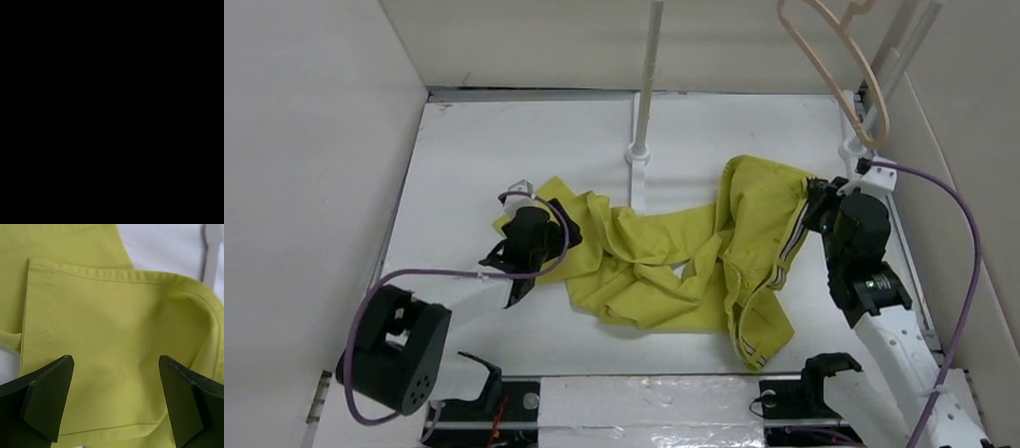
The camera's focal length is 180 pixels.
| the trousers at (121, 317) to the surface at (181, 365) straight line | 4.0 inches |
| depth reading for the trousers at (121, 317) | 7.8 inches |
| farther target (the surface at (36, 356), the surface at (181, 365)) | The surface at (36, 356) |
| range to the surface at (58, 252) | 7.1 inches |
